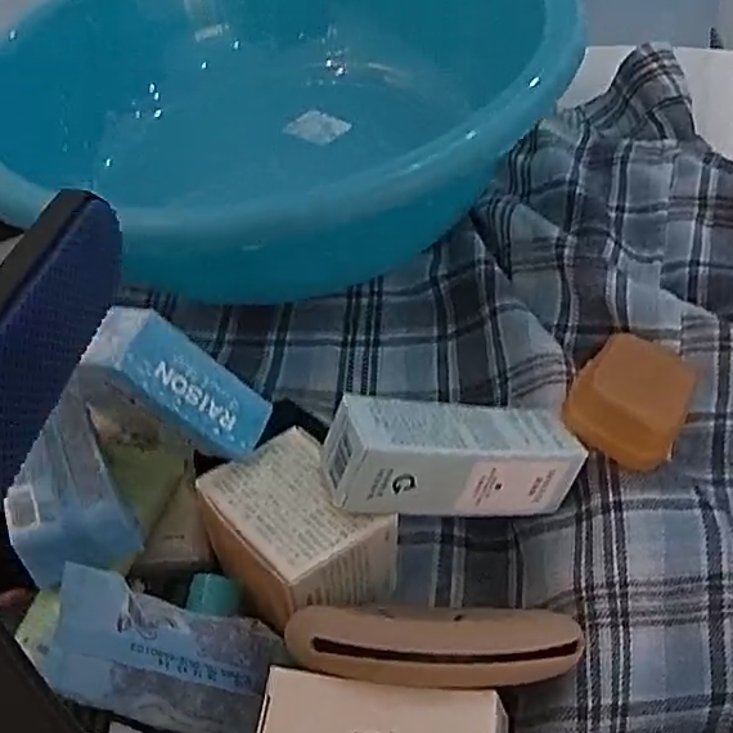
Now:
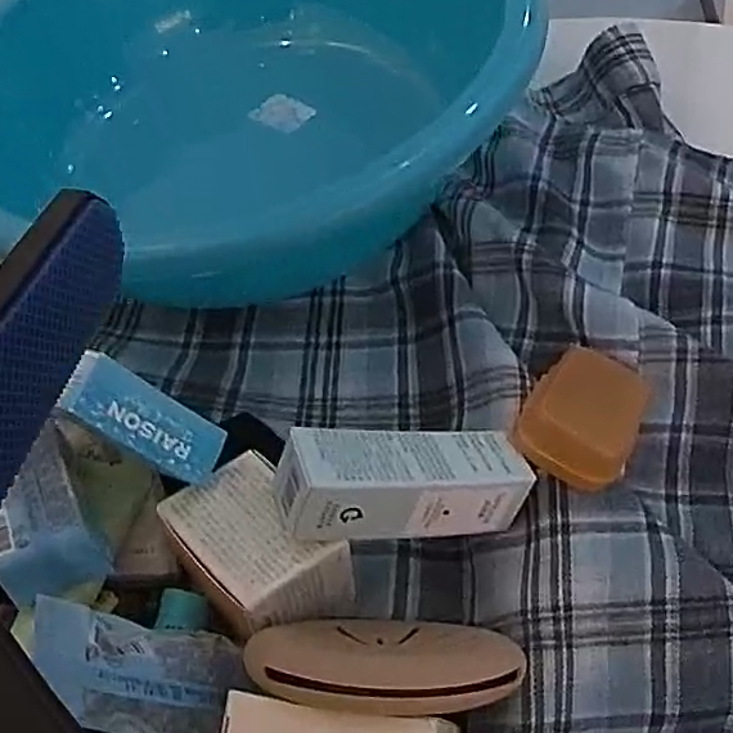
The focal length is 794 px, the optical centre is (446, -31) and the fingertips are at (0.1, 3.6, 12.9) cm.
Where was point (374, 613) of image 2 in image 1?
[418, 600]
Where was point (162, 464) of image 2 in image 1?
[205, 436]
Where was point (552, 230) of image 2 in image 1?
[590, 231]
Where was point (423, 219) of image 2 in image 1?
[461, 223]
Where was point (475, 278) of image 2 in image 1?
[515, 275]
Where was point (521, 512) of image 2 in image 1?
[571, 492]
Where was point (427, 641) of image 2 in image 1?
[478, 618]
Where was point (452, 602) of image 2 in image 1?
[497, 590]
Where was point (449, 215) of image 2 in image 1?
[487, 219]
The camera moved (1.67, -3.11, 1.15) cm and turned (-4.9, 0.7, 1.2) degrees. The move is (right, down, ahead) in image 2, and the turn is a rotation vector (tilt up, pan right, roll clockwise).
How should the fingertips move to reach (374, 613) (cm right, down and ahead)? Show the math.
Same point in image 1: (418, 600)
Lens distortion: too large to triangulate
Depth ≈ 20.7 cm
Right of the camera ≈ -2.5 cm
Down from the camera ≈ 22.4 cm
Offset = (right, down, depth) - fingertips = (-2.5, 22.4, 20.7) - (0.1, 3.6, 12.9) = (-2.6, 18.8, 7.8) cm
Would closing now pinch that exact spot? no
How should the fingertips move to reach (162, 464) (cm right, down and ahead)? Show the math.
Same point in image 1: (205, 436)
Lens distortion: too large to triangulate
Depth ≈ 20.1 cm
Right of the camera ≈ -8.9 cm
Down from the camera ≈ 15.5 cm
Offset = (right, down, depth) - fingertips = (-8.9, 15.5, 20.1) - (0.1, 3.6, 12.9) = (-9.0, 11.9, 7.2) cm
Would closing now pinch that exact spot? no
